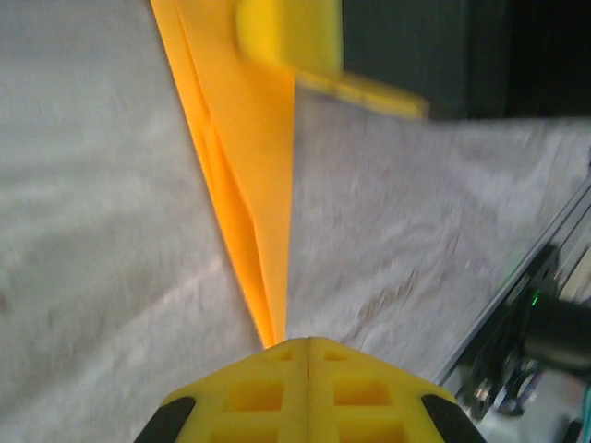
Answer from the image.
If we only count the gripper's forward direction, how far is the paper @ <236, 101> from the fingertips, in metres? 0.052
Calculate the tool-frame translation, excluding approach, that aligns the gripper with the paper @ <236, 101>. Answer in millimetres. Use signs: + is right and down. (-22, -57)
